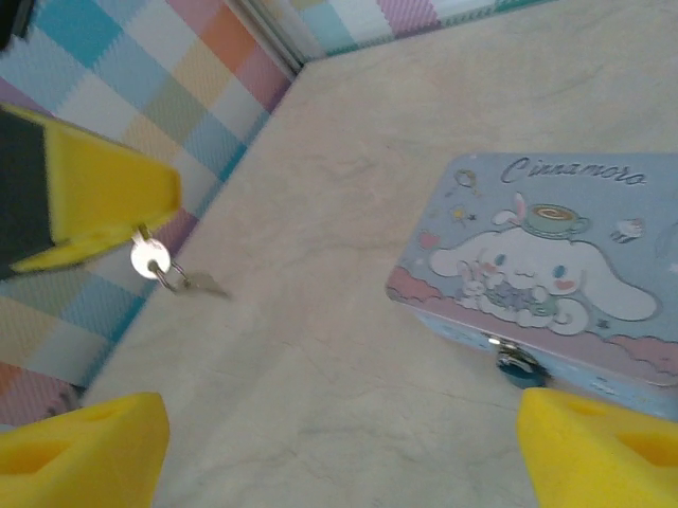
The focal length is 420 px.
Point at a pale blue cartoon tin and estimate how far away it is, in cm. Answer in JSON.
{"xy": [540, 256], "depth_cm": 24.1}
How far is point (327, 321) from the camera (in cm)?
41.8
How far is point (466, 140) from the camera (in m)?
0.435
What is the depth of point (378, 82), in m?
0.602
